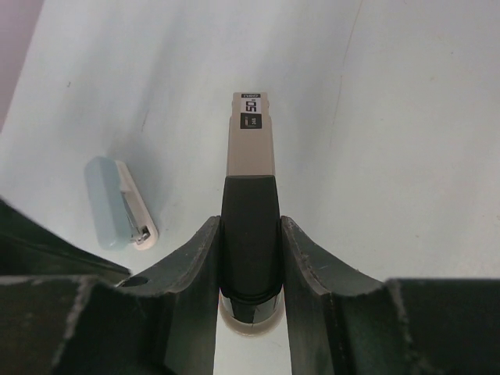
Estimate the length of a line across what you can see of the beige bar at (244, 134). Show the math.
Physical span ≈ 2.5 cm
Edge pixels: (229, 134), (272, 134)
Span in the image = 272 - 229 = 43 px
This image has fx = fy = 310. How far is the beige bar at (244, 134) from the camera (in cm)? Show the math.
Depth = focal length * physical span / span in the image = 310 * 2.5 / 43 = 18.0 cm
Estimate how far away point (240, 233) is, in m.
0.136
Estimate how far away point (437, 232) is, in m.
0.227
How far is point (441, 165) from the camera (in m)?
0.230
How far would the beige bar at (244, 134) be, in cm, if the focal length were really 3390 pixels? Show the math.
Depth = focal length * physical span / span in the image = 3390 * 2.5 / 43 = 197.1 cm
